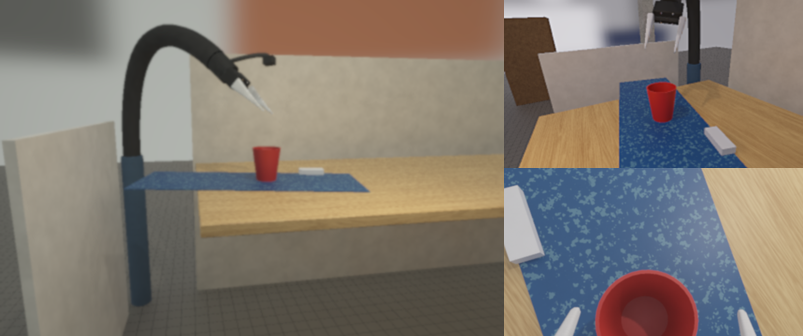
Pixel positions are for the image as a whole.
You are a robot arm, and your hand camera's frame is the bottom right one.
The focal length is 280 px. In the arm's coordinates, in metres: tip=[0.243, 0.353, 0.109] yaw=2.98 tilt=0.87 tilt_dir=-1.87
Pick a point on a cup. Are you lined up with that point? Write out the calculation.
Cup: pixel (646, 321)
Where the gripper would land if it went straight down: (645, 314)
Gap right in the image ≈ 0.002 m
Gap up in the image ≈ -0.009 m
Image right, in the arm's axes = (cos(yaw), sin(yaw)) = (cos(2.98), sin(2.98)) = (-0.987, 0.161)
Image up, in the arm's axes = (-sin(yaw), cos(yaw)) = (-0.161, -0.987)
Move = gap right · image right + gap up · image up = 0.002 · (-0.987, 0.161) + (-0.009) · (-0.161, -0.987) = (-0.001, 0.009) m
Goal = tip + move = (0.243, 0.353) + (-0.001, 0.009) = (0.242, 0.362) m
Length of the move = √((-0.001)² + 0.009²) = 0.009 m
Lined up (within 0.02 m)? 0.009 < 0.02, so yes
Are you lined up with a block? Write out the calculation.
Block: pixel (517, 226)
Where the gripper would land if it went straight down: (645, 314)
Gap right in the image ≈ -0.142 m
Gap up in the image ≈ 0.094 m
Image right, in the arm's axes = (cos(yaw), sin(yaw)) = (cos(2.98), sin(2.98)) = (-0.987, 0.161)
Image up, in the arm's axes = (-sin(yaw), cos(yaw)) = (-0.161, -0.987)
Move = gap right · image right + gap up · image up = -0.142 · (-0.987, 0.161) + 0.094 · (-0.161, -0.987) = (0.125, -0.116) m
Goal = tip + move = (0.243, 0.353) + (0.125, -0.116) = (0.368, 0.237) m
Length of the move = √(0.125² + (-0.116)²) = 0.171 m
Lined up (within 0.02 m)? 0.171 ≥ 0.02, so no
